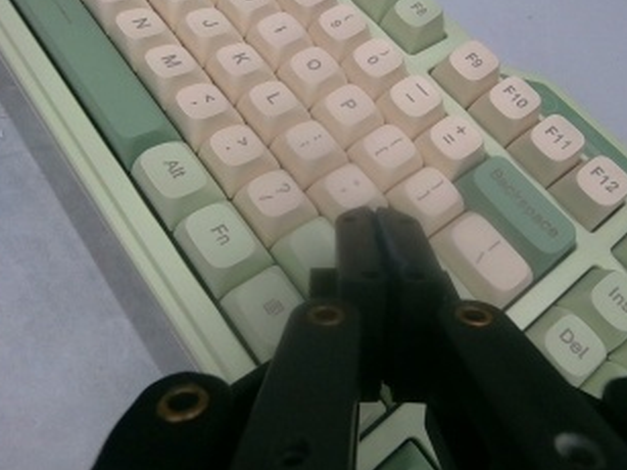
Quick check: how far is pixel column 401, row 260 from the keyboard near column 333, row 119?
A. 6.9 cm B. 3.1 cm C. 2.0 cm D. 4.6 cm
A. 6.9 cm
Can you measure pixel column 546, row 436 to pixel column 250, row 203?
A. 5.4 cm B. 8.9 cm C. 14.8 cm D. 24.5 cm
B. 8.9 cm
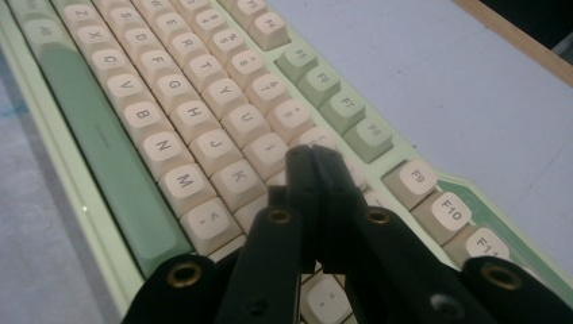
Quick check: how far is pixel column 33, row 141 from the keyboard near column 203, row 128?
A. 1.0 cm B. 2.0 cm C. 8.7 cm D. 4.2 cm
C. 8.7 cm
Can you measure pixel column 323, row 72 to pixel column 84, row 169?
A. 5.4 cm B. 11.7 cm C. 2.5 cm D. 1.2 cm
B. 11.7 cm
